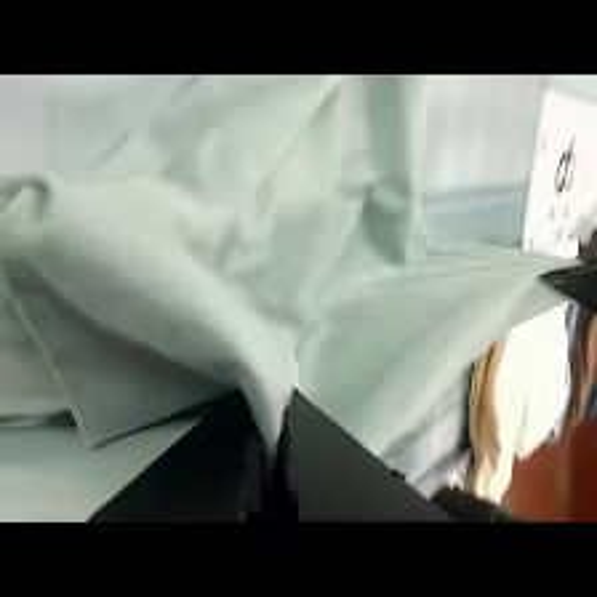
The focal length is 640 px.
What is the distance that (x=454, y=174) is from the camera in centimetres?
65.5

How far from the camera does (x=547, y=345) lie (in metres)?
1.01

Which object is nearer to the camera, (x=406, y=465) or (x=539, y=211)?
(x=406, y=465)

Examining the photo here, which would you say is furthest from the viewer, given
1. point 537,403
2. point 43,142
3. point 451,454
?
point 537,403

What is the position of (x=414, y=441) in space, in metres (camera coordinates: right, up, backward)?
(0.152, -0.148, -0.715)

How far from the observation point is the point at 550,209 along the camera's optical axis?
938mm

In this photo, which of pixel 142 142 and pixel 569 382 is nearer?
pixel 142 142

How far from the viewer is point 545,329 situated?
3.249 ft

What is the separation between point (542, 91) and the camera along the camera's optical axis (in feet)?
2.70

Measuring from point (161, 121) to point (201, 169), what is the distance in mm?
38

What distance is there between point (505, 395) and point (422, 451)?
6.81 inches

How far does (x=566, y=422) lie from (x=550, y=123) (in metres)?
0.62

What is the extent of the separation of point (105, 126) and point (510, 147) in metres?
0.59

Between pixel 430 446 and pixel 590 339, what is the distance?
67.2cm

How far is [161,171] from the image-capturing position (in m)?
0.34

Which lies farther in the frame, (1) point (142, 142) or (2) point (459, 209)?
(2) point (459, 209)

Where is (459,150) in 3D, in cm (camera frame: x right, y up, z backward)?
(18.6, 16.2, -65.6)

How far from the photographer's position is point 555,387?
111.3 centimetres

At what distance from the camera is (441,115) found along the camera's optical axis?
0.61 meters

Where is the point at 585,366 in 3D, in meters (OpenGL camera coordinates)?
(0.603, -0.114, -1.258)

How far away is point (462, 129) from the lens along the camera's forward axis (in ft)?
2.14

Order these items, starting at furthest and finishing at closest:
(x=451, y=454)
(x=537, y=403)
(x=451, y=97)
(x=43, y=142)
(x=537, y=403), (x=451, y=454), (x=451, y=97), (x=43, y=142)

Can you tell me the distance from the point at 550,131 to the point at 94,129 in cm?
74.8
